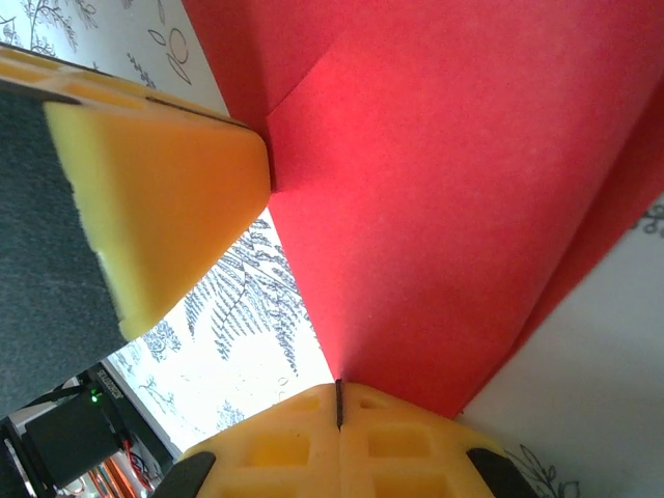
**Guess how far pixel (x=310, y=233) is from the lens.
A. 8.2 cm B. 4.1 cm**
A

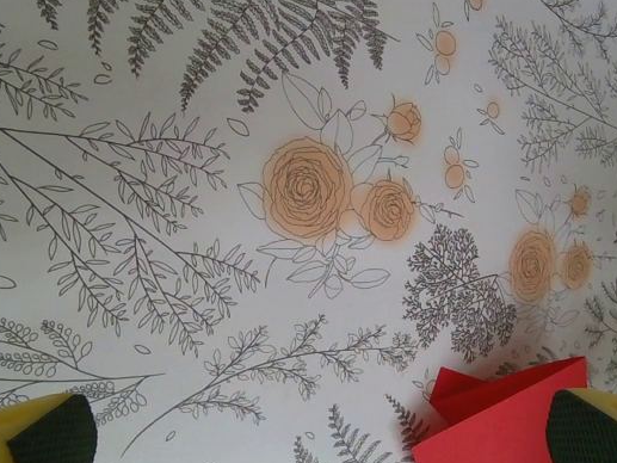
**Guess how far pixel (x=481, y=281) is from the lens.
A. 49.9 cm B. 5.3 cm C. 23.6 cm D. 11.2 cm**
C

